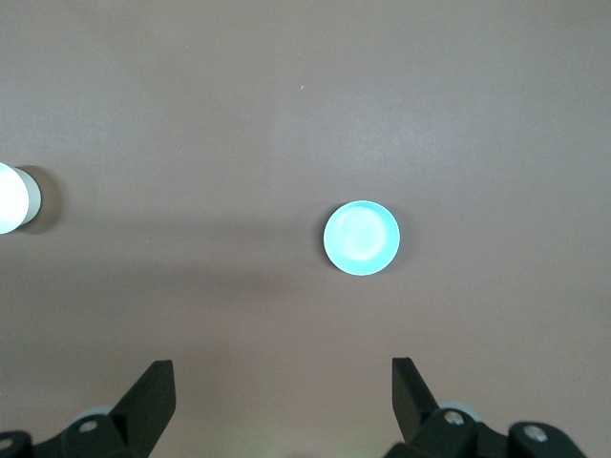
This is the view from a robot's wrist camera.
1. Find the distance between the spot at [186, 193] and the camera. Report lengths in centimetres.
63.8 cm
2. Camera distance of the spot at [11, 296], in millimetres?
680 mm
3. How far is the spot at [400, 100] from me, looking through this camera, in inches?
23.6 in
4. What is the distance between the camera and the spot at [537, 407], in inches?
26.6 in
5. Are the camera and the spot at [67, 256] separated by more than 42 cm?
yes
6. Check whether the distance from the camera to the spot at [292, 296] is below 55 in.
yes
